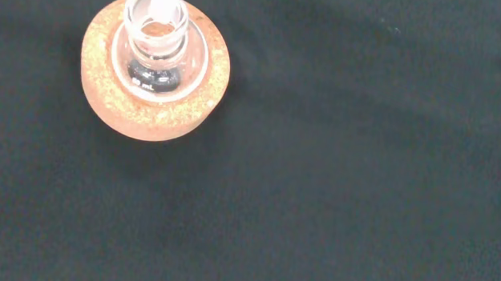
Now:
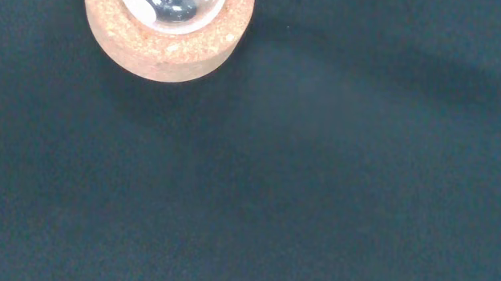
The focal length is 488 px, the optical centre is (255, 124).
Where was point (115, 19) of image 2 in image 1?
[112, 93]
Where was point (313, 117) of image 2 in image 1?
[283, 165]
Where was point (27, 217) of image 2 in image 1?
[35, 270]
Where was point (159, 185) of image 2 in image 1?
[151, 234]
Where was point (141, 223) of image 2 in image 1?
[136, 270]
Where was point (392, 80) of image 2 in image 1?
[349, 129]
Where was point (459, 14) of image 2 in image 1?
[404, 68]
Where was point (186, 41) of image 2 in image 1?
[173, 108]
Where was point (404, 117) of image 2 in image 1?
[361, 161]
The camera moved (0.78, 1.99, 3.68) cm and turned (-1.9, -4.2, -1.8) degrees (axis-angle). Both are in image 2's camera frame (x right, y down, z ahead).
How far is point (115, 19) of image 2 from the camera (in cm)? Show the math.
In image 1: (112, 93)
Lens distortion: small
Corrected for the turn = (112, 93) rotated by (1.9, 4.2, 1.8) degrees = (151, 74)
Shift in y = 74 − 19 = 55 px
Pixels from centre = 74 − 124 = -50 px
Depth = (focal length × move down − pixels from centre × move ahead) / shift = (488 × 1.99 − (-50) × 3.68) / 55 = (971.12 − (-184)) / 55 = 1155.12 / 55 = 21.0 cm
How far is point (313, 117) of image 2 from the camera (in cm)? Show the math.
In image 1: (283, 165)
Lens distortion: small
Corrected for the turn = (283, 165) rotated by (1.9, 4.2, 1.8) degrees = (318, 150)
Shift in y = 150 − 117 = 33 px
Pixels from centre = 150 − 124 = 26 px
Depth = (focal length × move down − pixels from centre × move ahead) / shift = (488 × 1.99 − 26 × 3.68) / 33 = (971.12 − 95.68) / 33 = 875.44 / 33 = 26.5 cm
